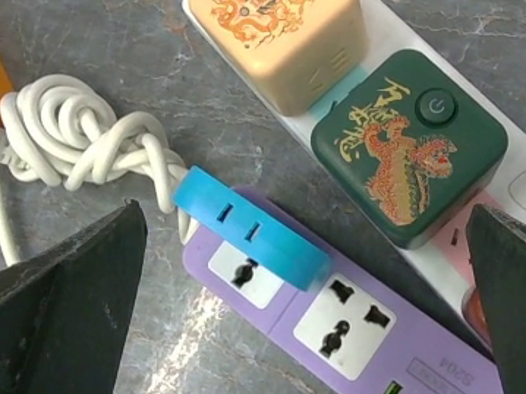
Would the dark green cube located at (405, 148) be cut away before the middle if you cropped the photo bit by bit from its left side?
no
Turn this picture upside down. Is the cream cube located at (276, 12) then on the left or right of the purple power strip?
right
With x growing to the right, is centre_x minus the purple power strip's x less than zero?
yes
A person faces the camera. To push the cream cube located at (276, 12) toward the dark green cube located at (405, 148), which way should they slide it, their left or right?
left
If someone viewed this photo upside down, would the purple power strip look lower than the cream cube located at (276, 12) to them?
no
